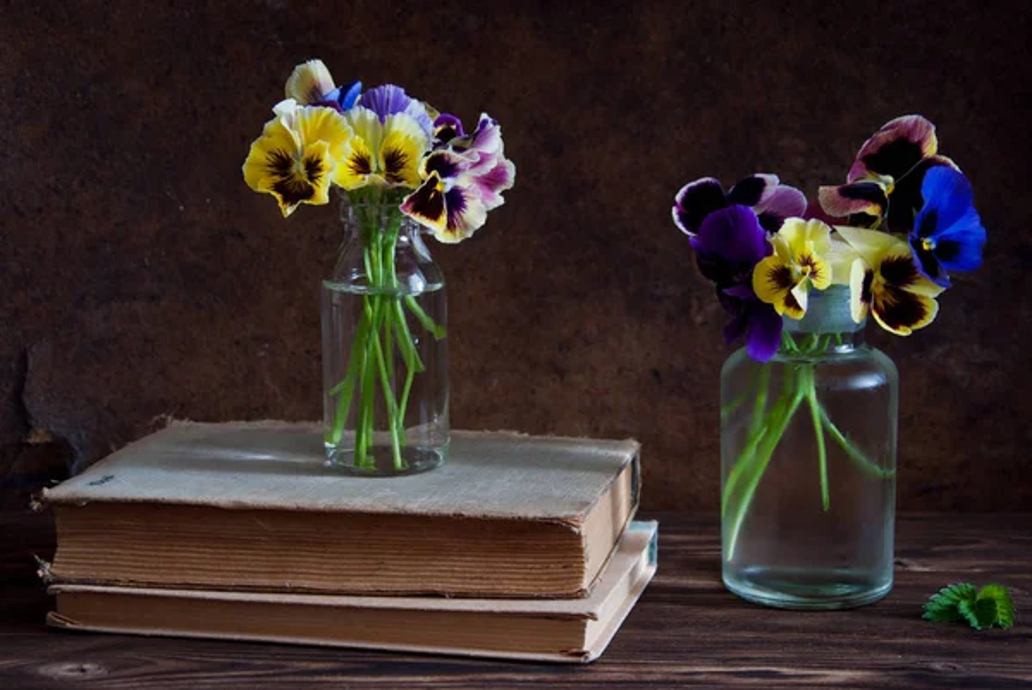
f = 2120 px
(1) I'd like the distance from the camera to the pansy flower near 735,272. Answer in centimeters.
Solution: 71.2
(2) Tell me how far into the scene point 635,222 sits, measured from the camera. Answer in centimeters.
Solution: 87.3
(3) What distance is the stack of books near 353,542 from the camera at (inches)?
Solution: 27.9
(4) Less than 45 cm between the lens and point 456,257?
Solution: no
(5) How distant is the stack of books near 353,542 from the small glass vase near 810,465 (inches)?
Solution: 6.3
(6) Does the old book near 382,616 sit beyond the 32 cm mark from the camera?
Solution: yes
